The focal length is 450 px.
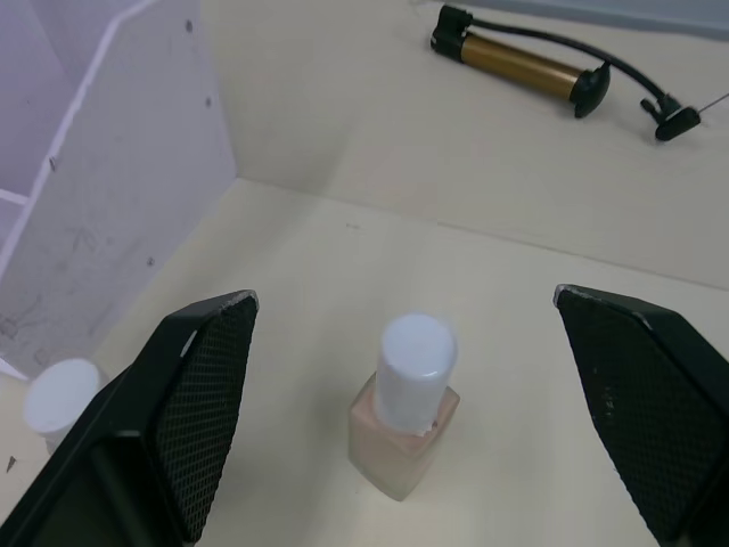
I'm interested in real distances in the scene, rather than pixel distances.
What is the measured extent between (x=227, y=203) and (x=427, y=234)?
14.4 cm

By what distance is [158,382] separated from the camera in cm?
6.3

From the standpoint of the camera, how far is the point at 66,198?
196 millimetres

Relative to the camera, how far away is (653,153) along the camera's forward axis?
36.5 cm

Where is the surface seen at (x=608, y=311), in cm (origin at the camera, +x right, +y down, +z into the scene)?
(4.5, 0.8, 8.2)

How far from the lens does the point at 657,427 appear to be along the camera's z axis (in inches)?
2.68

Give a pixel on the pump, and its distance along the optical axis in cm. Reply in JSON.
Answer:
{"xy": [535, 63], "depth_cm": 38.8}

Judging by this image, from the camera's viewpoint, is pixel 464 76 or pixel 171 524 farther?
pixel 464 76

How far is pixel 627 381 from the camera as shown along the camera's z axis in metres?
0.076

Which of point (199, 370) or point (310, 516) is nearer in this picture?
point (199, 370)

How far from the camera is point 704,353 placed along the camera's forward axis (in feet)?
0.215

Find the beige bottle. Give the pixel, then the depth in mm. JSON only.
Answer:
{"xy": [407, 405], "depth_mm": 143}

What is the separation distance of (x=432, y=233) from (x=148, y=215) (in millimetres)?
177

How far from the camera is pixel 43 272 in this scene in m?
0.197

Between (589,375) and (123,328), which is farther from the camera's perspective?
(123,328)

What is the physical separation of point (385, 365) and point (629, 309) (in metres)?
0.073

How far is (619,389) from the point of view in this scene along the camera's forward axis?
0.078 m

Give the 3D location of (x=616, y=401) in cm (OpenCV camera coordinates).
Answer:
(4.5, 2.4, 7.9)

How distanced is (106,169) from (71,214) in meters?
0.027
